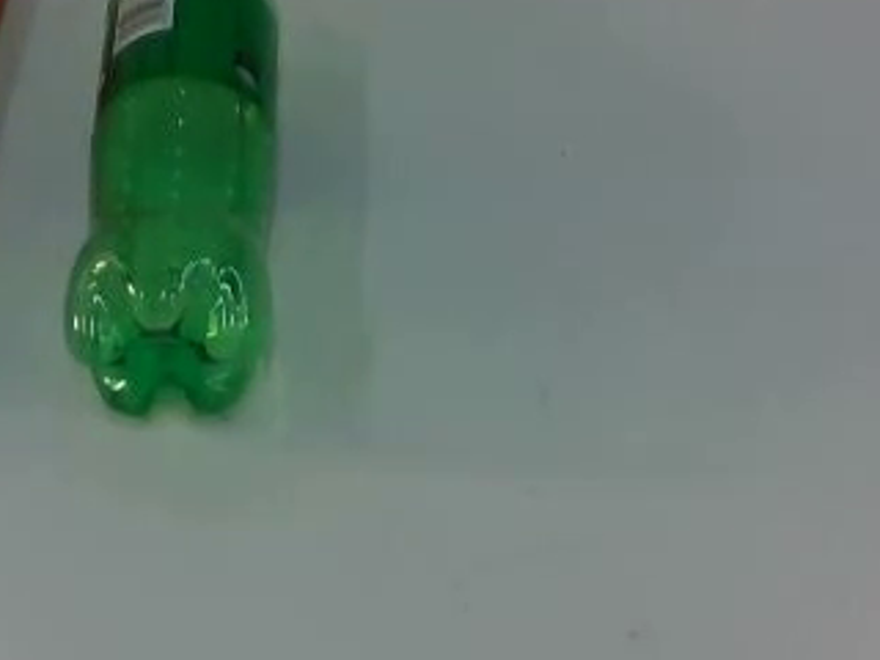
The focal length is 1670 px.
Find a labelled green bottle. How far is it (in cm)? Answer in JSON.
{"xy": [166, 301], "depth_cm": 47.9}
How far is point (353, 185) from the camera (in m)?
0.574
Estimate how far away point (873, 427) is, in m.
0.493
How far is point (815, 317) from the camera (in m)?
0.522
